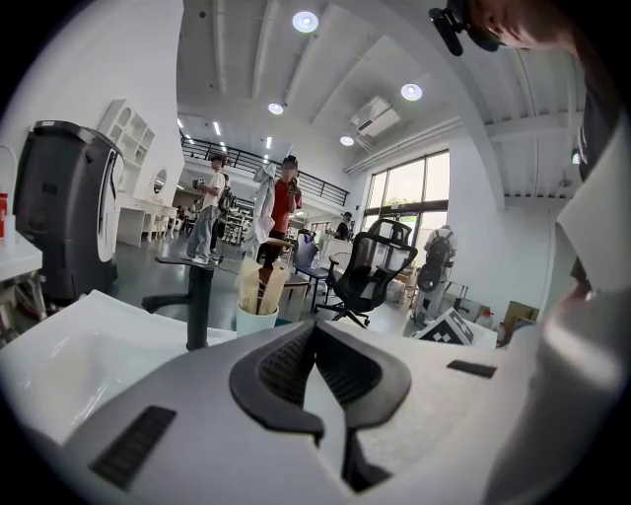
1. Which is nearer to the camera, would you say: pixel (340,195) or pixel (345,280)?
pixel (345,280)
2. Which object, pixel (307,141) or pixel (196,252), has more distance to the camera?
pixel (307,141)
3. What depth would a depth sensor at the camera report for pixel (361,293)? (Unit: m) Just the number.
1.15
